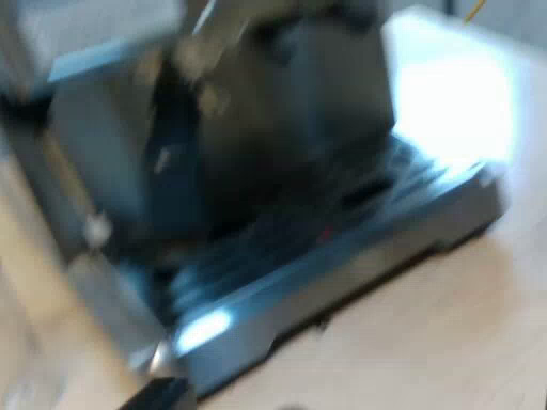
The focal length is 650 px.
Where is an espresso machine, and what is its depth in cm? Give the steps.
Location: (227, 182)
Edges: (49, 232), (381, 35)
Size in pixels = √((381 − 49)² + (232 − 35)²) = 386 px
True size ≈ 29.4 cm
Distance = focal length × true size / size in pixels = 650 × 29.4 / 386 = 49.5 cm
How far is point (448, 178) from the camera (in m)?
0.50
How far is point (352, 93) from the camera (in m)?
0.54
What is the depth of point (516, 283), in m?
0.49
